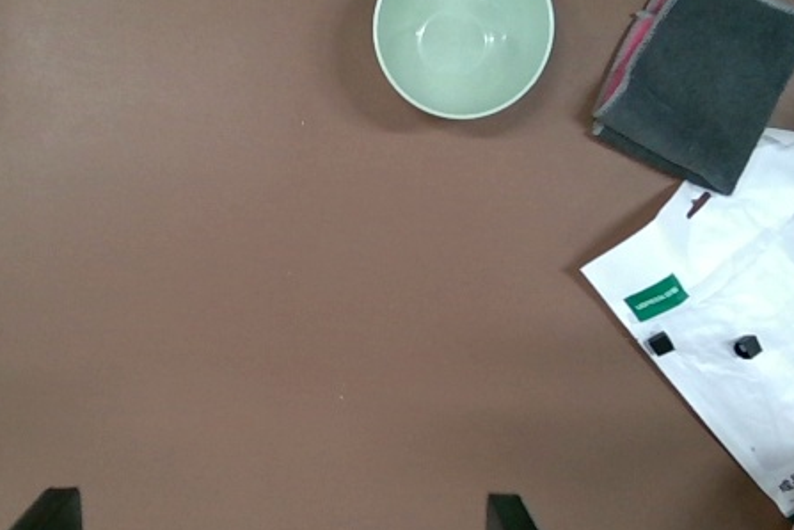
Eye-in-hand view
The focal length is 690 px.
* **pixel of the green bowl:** [464, 27]
